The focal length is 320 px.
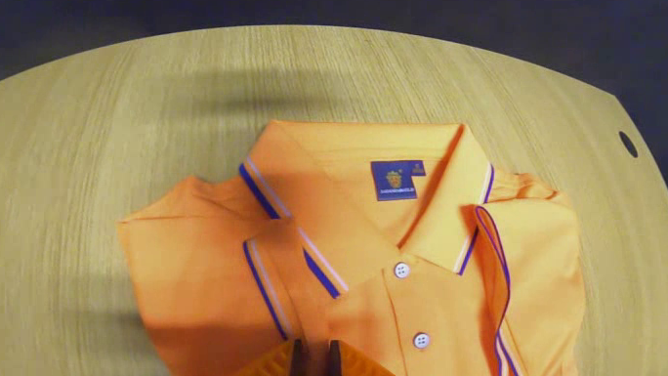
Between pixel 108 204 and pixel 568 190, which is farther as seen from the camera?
pixel 568 190

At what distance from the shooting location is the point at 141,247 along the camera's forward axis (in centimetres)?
13.9

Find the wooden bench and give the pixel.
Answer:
(33, 251)

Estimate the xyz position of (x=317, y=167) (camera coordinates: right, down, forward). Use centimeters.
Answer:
(-1.0, -1.4, 18.9)

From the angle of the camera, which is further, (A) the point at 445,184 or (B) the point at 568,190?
(B) the point at 568,190

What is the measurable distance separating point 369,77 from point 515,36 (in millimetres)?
236

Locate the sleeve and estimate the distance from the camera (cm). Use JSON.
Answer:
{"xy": [278, 291], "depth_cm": 14.3}

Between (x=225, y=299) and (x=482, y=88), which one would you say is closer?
(x=225, y=299)

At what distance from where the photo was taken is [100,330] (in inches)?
4.74

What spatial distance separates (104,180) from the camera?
0.546 feet

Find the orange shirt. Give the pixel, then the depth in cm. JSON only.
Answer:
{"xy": [367, 291], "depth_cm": 16.2}

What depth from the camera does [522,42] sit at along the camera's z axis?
31.4 cm

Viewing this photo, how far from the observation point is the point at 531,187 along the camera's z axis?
0.713 feet

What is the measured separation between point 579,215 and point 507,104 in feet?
0.48

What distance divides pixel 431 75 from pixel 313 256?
227 mm

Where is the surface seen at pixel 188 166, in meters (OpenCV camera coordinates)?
(-0.092, -0.017, 0.183)

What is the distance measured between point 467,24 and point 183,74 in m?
0.31

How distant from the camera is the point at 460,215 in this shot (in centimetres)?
18.8

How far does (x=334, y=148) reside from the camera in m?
0.20

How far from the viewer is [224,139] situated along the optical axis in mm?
198
